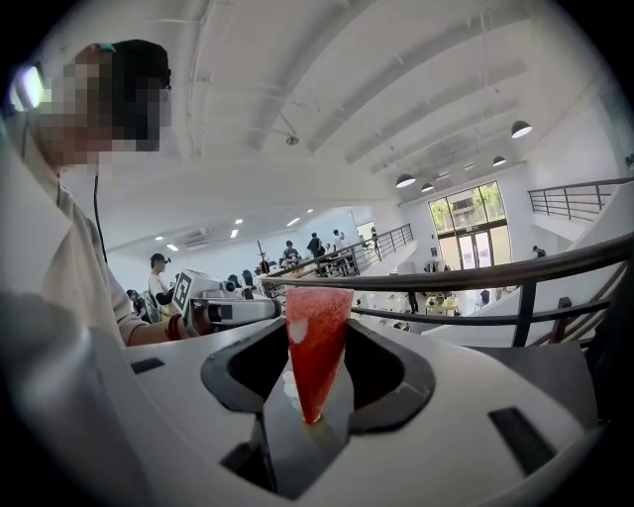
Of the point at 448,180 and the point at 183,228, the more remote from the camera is the point at 448,180.
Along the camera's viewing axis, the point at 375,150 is 4.02 meters out.
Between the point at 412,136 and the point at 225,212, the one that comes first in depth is the point at 225,212.
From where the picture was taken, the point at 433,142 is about 3.34 meters away.
